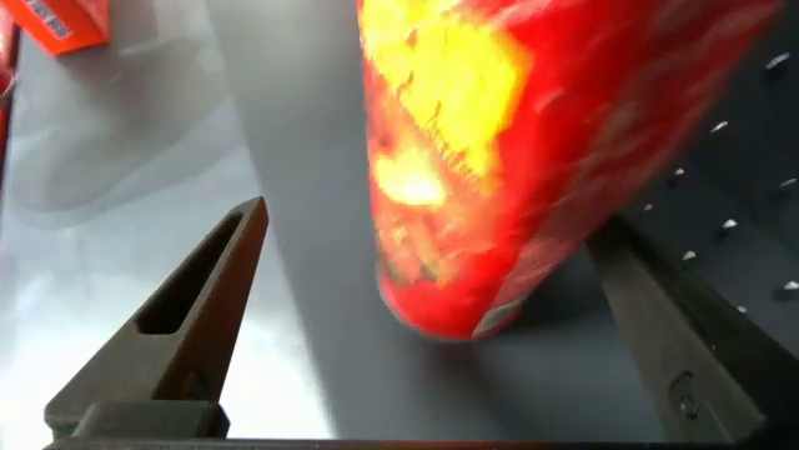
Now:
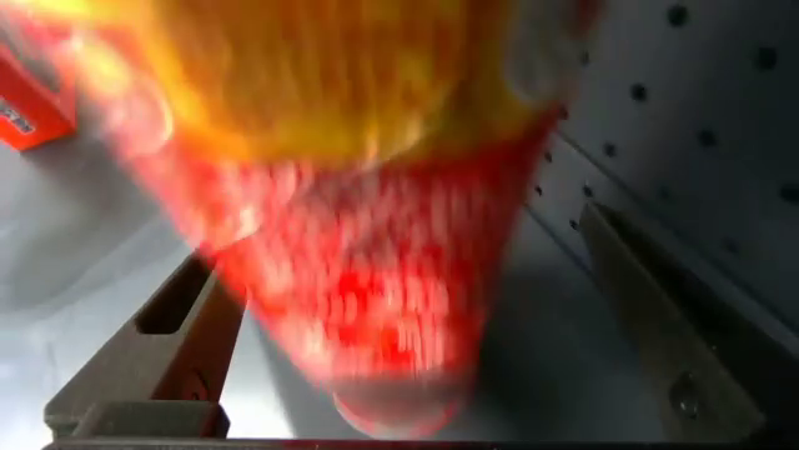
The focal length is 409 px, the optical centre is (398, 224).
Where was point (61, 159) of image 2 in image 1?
[96, 68]
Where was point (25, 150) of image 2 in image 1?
[59, 55]
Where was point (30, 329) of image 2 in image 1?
[67, 230]
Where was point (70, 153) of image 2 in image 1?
[104, 63]
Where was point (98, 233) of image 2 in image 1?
[131, 145]
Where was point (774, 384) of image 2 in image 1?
on the gripper
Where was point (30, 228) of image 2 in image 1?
[66, 134]
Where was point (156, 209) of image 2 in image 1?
[190, 126]
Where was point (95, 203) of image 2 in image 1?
[129, 115]
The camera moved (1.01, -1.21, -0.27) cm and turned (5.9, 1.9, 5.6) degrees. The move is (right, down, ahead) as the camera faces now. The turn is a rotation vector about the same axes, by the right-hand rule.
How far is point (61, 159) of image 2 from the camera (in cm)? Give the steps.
In image 1: (96, 68)
Lens distortion: small
Without the rotation = (96, 68) rotated by (-5.9, -1.9, -5.6) degrees = (72, 141)
Disparity in y = 141 - 159 = -18 px
Pixels from centre = 141 - 224 = -83 px
Depth = (focal length * move down - pixels from centre * move ahead) / disparity = (409 * (-1.21) - (-83) * (-0.27)) / (-18) = (-494.89 - 22.41) / (-18) = -517.3 / (-18) = 28.7 cm
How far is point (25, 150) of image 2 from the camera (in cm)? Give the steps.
In image 1: (59, 55)
Lens distortion: small
Without the rotation = (59, 55) rotated by (-5.9, -1.9, -5.6) degrees = (34, 132)
Disparity in y = 132 - 150 = -18 px
Pixels from centre = 132 - 224 = -92 px
Depth = (focal length * move down - pixels from centre * move ahead) / disparity = (409 * (-1.21) - (-92) * (-0.27)) / (-18) = (-494.89 - 24.84) / (-18) = -519.73 / (-18) = 28.9 cm
